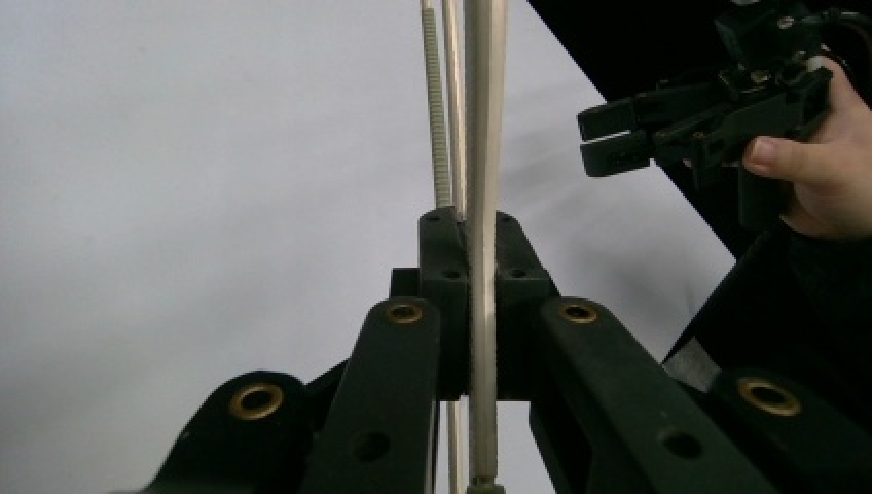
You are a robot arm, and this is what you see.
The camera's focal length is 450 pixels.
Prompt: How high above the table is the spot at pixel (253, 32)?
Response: 0.0 cm

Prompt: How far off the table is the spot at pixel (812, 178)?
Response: 17.3 cm

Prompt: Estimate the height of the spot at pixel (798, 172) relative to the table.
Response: 17.1 cm

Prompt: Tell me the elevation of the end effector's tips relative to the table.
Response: 17.4 cm

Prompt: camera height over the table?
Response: 25.2 cm

